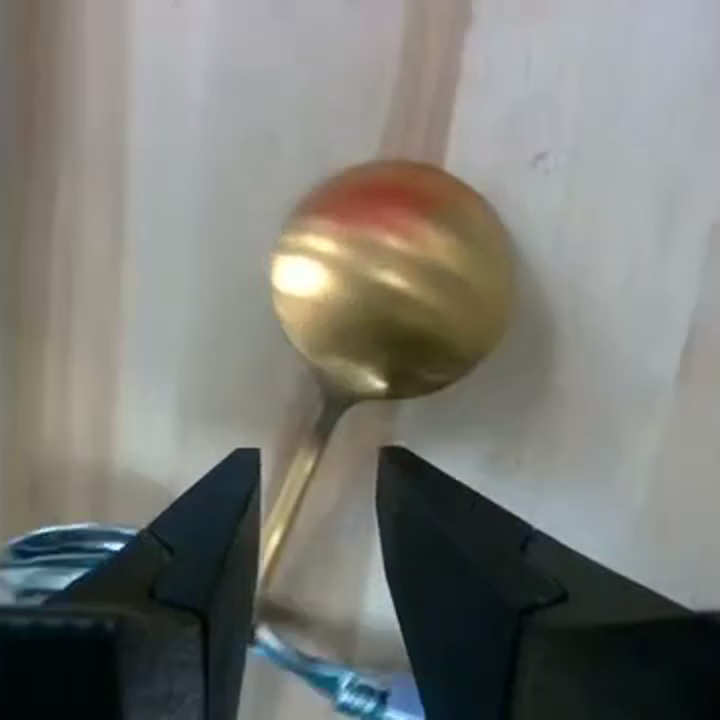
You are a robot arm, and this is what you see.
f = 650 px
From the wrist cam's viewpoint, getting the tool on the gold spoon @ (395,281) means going up.
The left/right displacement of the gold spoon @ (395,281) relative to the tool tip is 0.9 cm to the right.
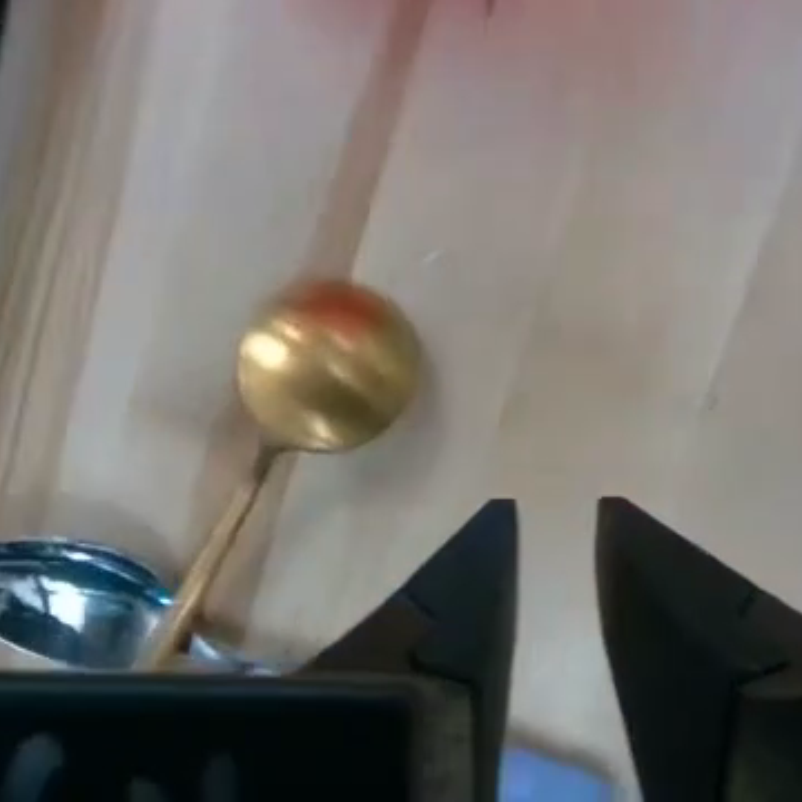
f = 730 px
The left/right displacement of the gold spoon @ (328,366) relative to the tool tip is 4.9 cm to the left.
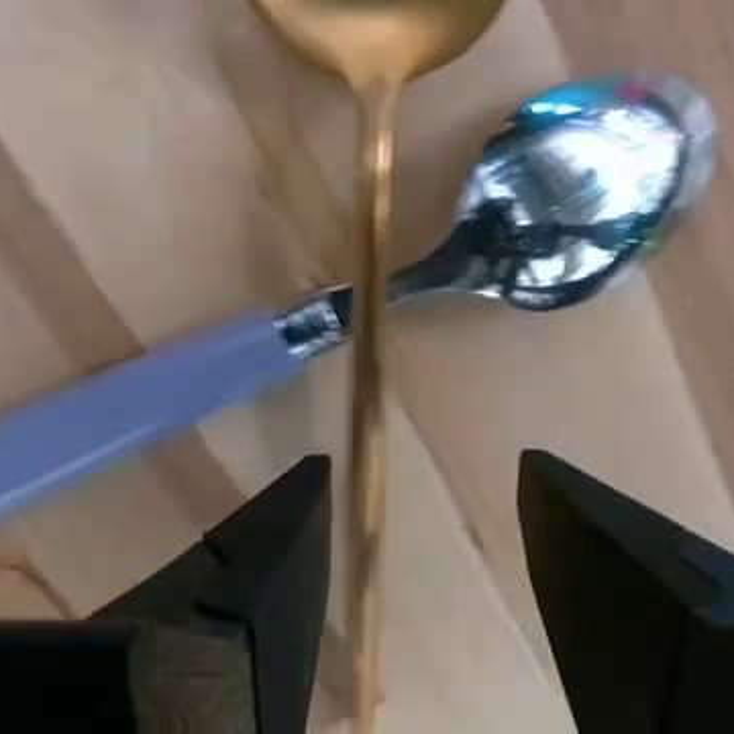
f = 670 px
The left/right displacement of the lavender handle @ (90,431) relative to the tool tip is 5.8 cm to the left.
